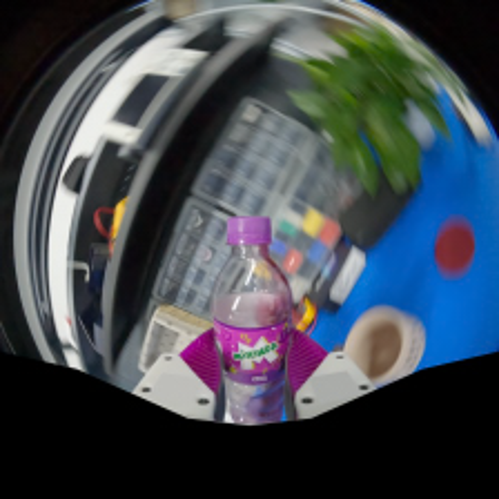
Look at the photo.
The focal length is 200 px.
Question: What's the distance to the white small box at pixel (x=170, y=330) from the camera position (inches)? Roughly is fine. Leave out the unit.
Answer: 19

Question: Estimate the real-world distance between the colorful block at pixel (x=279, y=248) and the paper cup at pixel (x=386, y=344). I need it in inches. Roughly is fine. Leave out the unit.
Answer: 11

